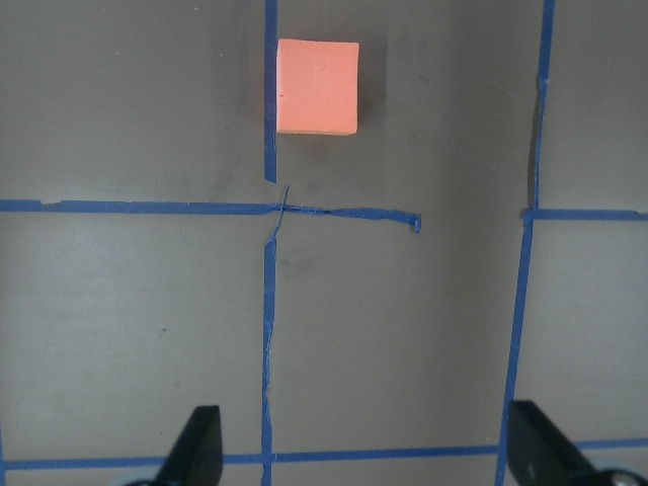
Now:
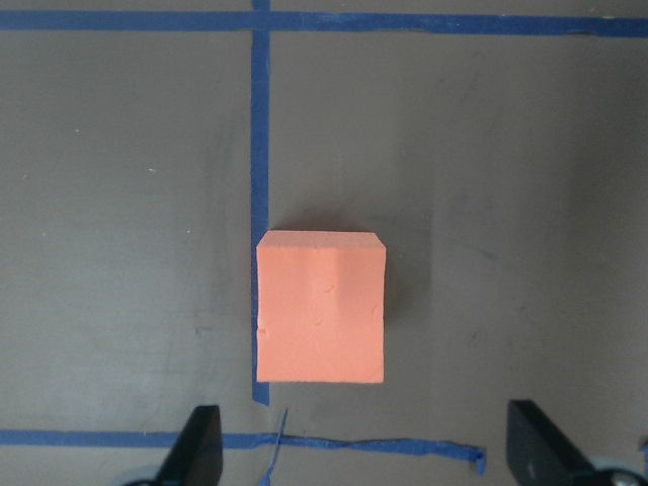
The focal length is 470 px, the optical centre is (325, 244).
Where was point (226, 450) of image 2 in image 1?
[245, 216]
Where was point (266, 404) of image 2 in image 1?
[274, 182]
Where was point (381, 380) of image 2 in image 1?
[355, 130]
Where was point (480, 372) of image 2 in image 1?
[417, 160]
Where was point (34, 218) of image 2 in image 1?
[111, 41]
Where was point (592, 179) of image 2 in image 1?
[489, 28]
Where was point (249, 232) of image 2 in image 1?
[263, 56]
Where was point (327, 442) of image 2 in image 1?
[315, 210]
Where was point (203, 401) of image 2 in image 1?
[230, 179]
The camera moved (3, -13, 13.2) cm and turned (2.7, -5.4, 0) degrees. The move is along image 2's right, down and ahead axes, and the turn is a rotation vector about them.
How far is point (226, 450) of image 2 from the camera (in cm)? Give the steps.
In image 1: (245, 216)
Lens distortion: small
With the camera's turn undone = (245, 216) rotated by (-2.7, 5.4, 0) degrees = (290, 238)
Parallax in y = 238 − 450 = -212 px
Pixels from centre = 238 − 244 = -6 px
Depth = (focal length × move down − pixels from centre × move ahead) ÷ parallax = (470 × (-13) − (-6) × 13.2) ÷ (-212) = (-6110 − (-79.2)) ÷ (-212) = -6030.8 ÷ (-212) = 28.4 cm
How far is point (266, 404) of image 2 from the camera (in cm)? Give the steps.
In image 1: (274, 182)
Lens distortion: small
With the camera's turn undone = (274, 182) rotated by (-2.7, 5.4, 0) degrees = (319, 205)
Parallax in y = 205 − 404 = -199 px
Pixels from centre = 205 − 244 = -39 px
Depth = (focal length × move down − pixels from centre × move ahead) ÷ parallax = (470 × (-13) − (-39) × 13.2) ÷ (-199) = (-6110 − (-514.8)) ÷ (-199) = -5595.2 ÷ (-199) = 28.1 cm
